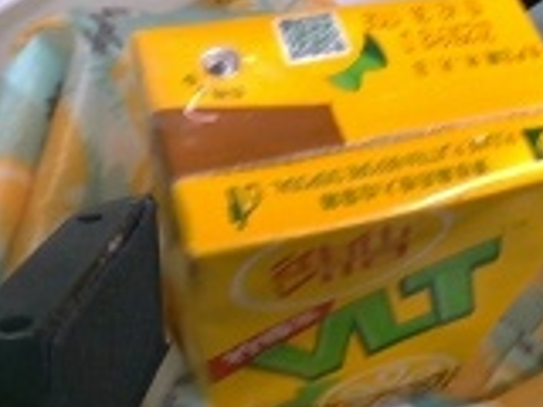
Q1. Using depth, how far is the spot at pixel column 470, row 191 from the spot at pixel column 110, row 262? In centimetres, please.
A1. About 5.0 cm.

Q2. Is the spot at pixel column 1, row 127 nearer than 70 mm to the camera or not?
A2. No.

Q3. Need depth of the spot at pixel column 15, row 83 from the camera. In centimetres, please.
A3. About 14.2 cm.

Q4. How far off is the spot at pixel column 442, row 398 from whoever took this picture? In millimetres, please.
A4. About 186 mm.

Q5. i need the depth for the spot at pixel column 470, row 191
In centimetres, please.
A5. About 10.1 cm.

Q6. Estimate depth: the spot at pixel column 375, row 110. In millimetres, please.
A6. About 106 mm.

